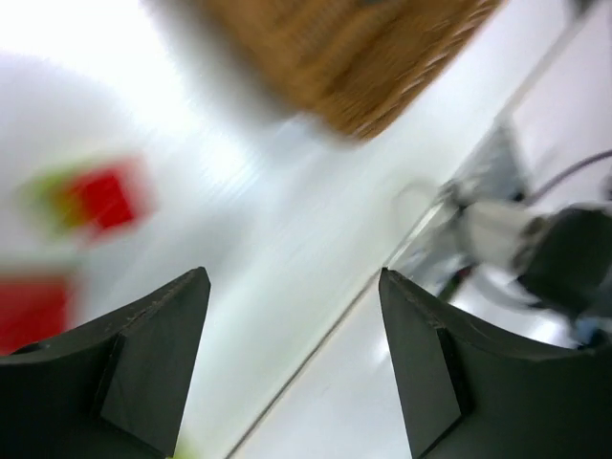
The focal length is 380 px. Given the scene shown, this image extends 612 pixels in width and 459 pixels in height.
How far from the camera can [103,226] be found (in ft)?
0.604

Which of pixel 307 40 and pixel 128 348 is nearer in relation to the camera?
pixel 128 348

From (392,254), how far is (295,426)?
0.635 ft

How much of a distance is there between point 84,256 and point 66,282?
25 millimetres

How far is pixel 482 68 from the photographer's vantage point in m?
0.340

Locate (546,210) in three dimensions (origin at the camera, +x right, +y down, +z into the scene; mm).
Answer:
(309, -25, 484)

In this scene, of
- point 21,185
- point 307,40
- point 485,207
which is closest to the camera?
point 21,185

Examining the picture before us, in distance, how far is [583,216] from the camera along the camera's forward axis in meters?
0.280

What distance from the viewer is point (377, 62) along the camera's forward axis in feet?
0.814

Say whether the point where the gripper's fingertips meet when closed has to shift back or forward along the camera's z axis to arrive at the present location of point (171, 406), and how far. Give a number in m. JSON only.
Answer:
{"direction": "back", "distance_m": 0.038}

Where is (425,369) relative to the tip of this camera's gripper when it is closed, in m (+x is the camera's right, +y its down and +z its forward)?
(0.036, 0.017, -0.054)

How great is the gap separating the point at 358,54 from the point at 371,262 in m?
0.178

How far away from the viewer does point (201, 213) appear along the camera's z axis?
248mm

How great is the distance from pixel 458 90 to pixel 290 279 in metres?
0.224

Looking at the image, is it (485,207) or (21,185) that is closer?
(21,185)

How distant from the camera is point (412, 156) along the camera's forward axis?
0.331 m

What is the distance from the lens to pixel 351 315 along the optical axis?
355 mm

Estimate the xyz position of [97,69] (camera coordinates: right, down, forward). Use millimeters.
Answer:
(-110, -83, 192)

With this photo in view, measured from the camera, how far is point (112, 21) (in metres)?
0.189

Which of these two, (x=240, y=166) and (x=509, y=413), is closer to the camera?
(x=509, y=413)

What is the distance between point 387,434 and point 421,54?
43.3 cm

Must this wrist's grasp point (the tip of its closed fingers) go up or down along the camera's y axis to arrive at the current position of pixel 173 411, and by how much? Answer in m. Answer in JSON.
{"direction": "down", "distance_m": 0.037}

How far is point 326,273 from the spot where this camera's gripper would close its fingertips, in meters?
0.178

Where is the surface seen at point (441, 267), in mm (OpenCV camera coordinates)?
(140, 40, 398)

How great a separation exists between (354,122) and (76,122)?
0.488 ft

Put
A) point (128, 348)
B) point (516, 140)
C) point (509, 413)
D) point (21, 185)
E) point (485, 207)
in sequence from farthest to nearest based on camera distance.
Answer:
point (516, 140) > point (485, 207) > point (21, 185) > point (128, 348) > point (509, 413)

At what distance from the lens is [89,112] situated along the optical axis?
0.197 m
